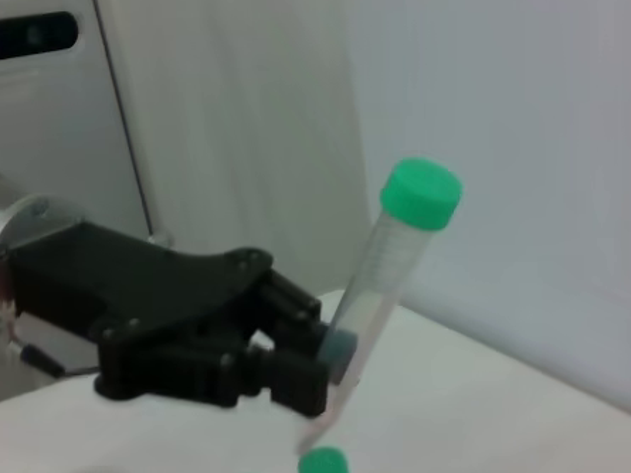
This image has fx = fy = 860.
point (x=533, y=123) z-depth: 59.5cm
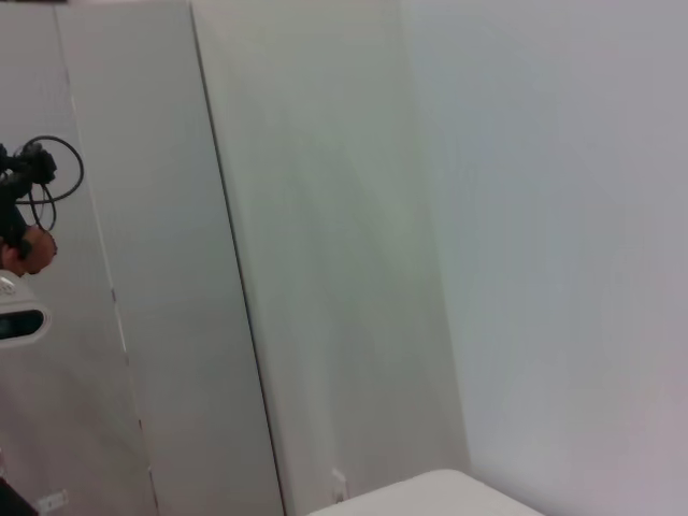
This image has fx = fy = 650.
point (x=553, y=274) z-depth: 55.0cm
